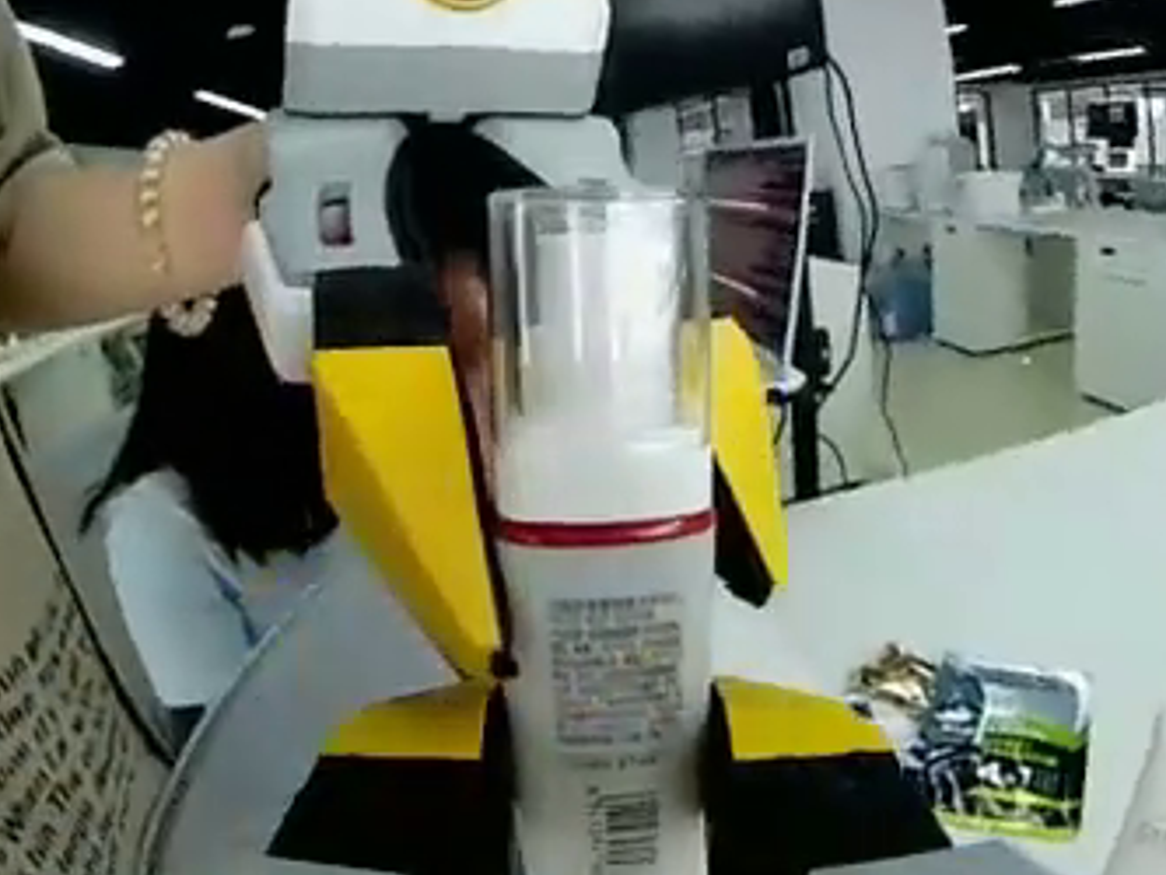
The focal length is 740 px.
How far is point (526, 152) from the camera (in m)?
0.167
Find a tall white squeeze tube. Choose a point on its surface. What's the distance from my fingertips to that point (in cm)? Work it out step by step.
Where the fingertips would meet: at (674, 660), depth ~ 12.8 cm
Tall white squeeze tube: at (600, 271), depth ~ 8.4 cm
Forward = object depth - fingertip depth = 8.4 - 12.8 = -4.4 cm
Right of the fingertips ~ -1.3 cm
Down from the fingertips ~ -6.5 cm
Total distance = sqrt(forward**2 + right**2 + down**2) = sqrt((-4.4)**2 + (-1.3)**2 + (-6.5)**2) = 8.0 cm
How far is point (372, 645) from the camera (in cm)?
37.9
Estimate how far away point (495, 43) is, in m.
0.157
